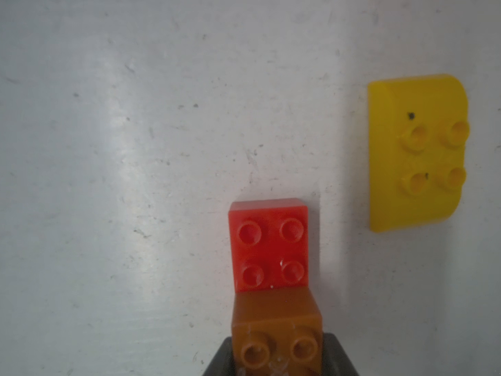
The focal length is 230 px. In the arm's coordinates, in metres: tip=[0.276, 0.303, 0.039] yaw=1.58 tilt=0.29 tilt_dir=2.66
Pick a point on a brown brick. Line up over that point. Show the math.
Brown brick: pixel (275, 321)
Going straight down, the gripper lands at: (269, 345)
Offset right in the image ≈ 0.000 m
Offset up in the image ≈ 0.019 m
Image right, in the arm's axes = (cos(yaw), sin(yaw)) = (cos(1.58), sin(1.58)) = (-0.009, 1.000)
Image up, in the arm's axes = (-sin(yaw), cos(yaw)) = (-1.000, -0.009)
Move = offset right * image right + offset up * image up = 0.000 * (-0.009, 1.000) + 0.019 * (-1.000, -0.009) = (-0.019, 0.000) m
Goal = tip + move = (0.276, 0.303) + (-0.019, 0.000) = (0.257, 0.303) m
Length of the move = sqrt((-0.019)^2 + 0.000^2) = 0.019 m
Lined up already (within 0.02 m)? 0.019 < 0.02, so yes
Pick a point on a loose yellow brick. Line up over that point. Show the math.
Loose yellow brick: pixel (417, 153)
Going straight down, the gripper lands at: (269, 345)
Offset right in the image ≈ 0.059 m
Offset up in the image ≈ 0.072 m
Image right, in the arm's axes = (cos(yaw), sin(yaw)) = (cos(1.58), sin(1.58)) = (-0.009, 1.000)
Image up, in the arm's axes = (-sin(yaw), cos(yaw)) = (-1.000, -0.009)
Move = offset right * image right + offset up * image up = 0.059 * (-0.009, 1.000) + 0.072 * (-1.000, -0.009) = (-0.073, 0.058) m
Goal = tip + move = (0.276, 0.303) + (-0.073, 0.058) = (0.203, 0.361) m
Length of the move = sqrt((-0.073)^2 + 0.058^2) = 0.093 m
Lined up already (within 0.02 m)? 0.093 >= 0.02, so no
